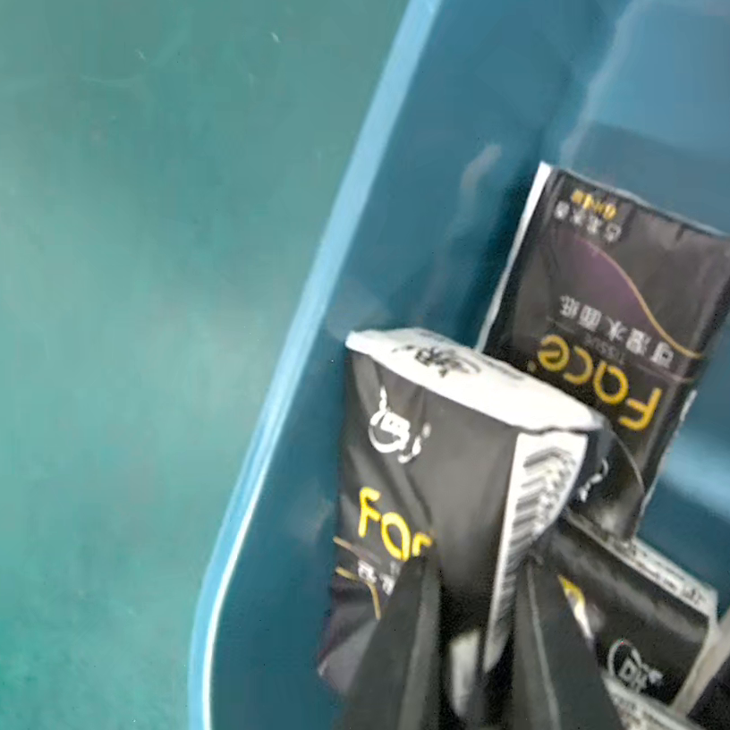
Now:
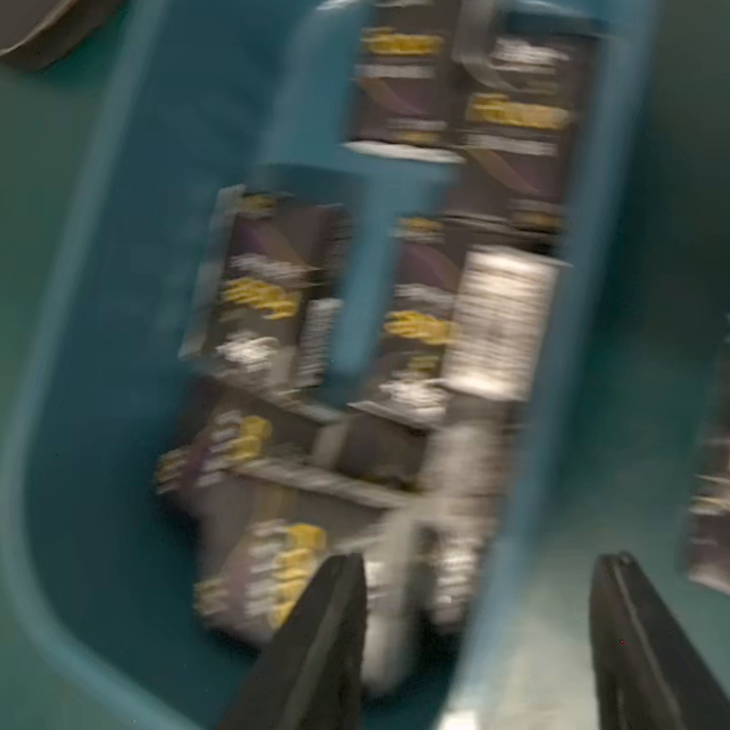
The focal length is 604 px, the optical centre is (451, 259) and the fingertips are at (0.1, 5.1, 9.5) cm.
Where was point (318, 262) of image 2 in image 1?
[701, 344]
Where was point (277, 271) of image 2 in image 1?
[621, 343]
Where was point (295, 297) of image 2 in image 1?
[649, 396]
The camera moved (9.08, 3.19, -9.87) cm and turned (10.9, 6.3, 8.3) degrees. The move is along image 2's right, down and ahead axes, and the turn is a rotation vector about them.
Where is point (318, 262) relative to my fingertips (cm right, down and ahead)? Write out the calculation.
Match in image 1: (701, 344)
Lens distortion: small
Without the rotation = (701, 344) rotated by (-10.9, -6.3, -8.3) degrees = (652, 427)
Disparity in x = 652 - 318 = 334 px
Pixels from centre = 652 - 451 = 201 px
Depth = (focal length · move right - pixels from centre · move ahead) / disparity = (604 · 9.08 - 201 · (-9.87)) / 334 = (5484.32 - (-1983.87)) / 334 = 7468.19 / 334 = 22.4 cm
Right of the camera = (x - centre x) · depth / focal length = (318 - 451) · 22.4 / 604 = -4.9 cm
Down from the camera = (y - centre y) · depth / focal length = (262 - 259) · 22.4 / 604 = 0.1 cm
From the fingertips = (right, down, depth) - fingertips = (-4.9, 0.1, 22.4) - (0.1, 5.1, 9.5) = (-5.0, -5.0, 12.9) cm
If I closed now, would that point be between the fingertips? no
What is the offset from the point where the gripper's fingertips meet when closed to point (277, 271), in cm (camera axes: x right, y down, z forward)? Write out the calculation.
Match in image 1: (621, 343)
Lens distortion: small
Without the rotation = (621, 343) rotated by (-10.9, -6.3, -8.3) degrees = (576, 439)
Disparity in x = 576 - 277 = 299 px
Pixels from centre = 576 - 451 = 125 px
Depth = (focal length · move right - pixels from centre · move ahead) / disparity = (604 · 9.08 - 125 · (-9.87)) / 299 = (5484.32 - (-1233.75)) / 299 = 6718.07 / 299 = 22.5 cm
Right of the camera = (x - centre x) · depth / focal length = (277 - 451) · 22.5 / 604 = -6.5 cm
Down from the camera = (y - centre y) · depth / focal length = (271 - 259) · 22.5 / 604 = 0.4 cm
From the fingertips = (right, down, depth) - fingertips = (-6.5, 0.4, 22.5) - (0.1, 5.1, 9.5) = (-6.6, -4.7, 13.0) cm
If I closed now, would that point be between the fingertips? no
